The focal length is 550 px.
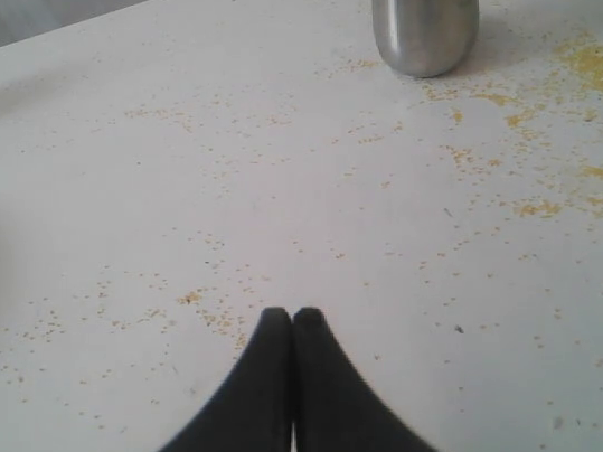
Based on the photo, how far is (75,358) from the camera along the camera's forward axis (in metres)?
0.30

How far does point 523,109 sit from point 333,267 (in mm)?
169

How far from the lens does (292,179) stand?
362 millimetres

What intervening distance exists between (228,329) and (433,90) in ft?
0.75

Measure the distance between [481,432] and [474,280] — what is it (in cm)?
7.6

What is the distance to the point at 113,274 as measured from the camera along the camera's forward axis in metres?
0.34

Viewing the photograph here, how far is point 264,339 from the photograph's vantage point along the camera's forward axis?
3.95 inches

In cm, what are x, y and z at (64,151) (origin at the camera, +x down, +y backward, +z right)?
(-6.2, -45.5, -19.8)

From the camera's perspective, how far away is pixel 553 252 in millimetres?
278

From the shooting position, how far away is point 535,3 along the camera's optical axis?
1.446 ft

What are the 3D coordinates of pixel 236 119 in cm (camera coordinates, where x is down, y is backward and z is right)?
(-8.4, -42.9, -5.1)

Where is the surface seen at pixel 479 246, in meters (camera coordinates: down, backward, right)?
(0.011, -0.290, 0.092)

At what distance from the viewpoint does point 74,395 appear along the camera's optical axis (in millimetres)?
279

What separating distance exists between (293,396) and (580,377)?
7.20 inches

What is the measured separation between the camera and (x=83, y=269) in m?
0.34

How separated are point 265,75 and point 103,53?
223mm

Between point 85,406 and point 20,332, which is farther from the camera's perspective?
point 20,332

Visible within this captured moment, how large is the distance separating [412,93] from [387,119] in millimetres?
32

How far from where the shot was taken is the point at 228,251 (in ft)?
1.07

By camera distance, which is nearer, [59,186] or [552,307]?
[552,307]

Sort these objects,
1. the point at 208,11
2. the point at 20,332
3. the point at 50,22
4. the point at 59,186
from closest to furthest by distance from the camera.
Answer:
the point at 20,332
the point at 59,186
the point at 208,11
the point at 50,22

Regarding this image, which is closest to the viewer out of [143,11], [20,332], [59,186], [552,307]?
[552,307]

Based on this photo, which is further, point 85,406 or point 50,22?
point 50,22
